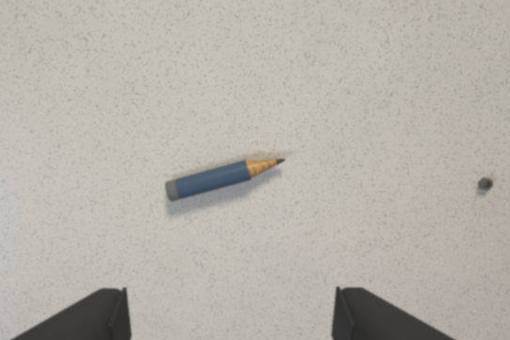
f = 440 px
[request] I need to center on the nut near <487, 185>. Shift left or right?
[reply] right
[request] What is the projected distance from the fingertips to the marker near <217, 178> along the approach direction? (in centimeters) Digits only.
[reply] 21.5
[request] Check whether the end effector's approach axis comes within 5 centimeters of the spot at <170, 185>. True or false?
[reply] False.
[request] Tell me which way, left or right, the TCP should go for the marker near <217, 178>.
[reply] left
